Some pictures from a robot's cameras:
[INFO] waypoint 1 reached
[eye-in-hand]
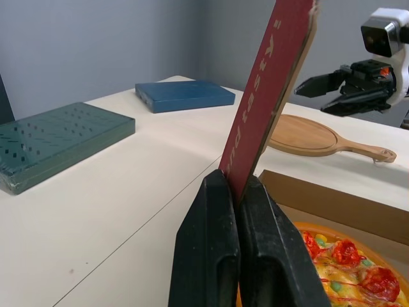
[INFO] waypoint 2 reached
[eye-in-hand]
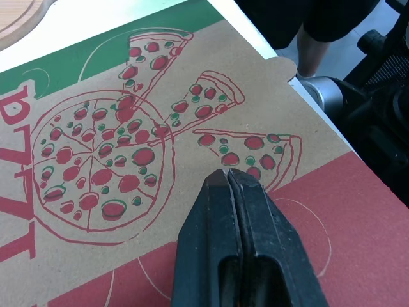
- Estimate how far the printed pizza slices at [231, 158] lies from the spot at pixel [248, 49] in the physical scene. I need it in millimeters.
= 71
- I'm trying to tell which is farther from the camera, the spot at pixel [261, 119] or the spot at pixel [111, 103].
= spot at pixel [111, 103]
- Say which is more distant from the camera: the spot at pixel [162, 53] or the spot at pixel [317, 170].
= spot at pixel [162, 53]
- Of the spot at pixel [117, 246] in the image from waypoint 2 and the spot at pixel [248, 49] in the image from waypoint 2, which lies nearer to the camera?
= spot at pixel [117, 246] in the image from waypoint 2
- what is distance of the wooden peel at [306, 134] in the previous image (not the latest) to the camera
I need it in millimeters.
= 547
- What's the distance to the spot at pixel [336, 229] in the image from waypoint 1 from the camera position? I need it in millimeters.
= 314
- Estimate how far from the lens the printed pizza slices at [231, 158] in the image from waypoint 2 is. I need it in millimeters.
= 111
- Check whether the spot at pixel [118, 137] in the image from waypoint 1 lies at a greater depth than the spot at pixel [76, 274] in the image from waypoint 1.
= Yes
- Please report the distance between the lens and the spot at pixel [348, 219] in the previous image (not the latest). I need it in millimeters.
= 319
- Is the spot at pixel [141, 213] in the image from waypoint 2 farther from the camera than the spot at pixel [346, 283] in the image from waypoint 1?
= No
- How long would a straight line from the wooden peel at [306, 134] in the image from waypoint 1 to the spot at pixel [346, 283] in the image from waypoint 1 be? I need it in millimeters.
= 373
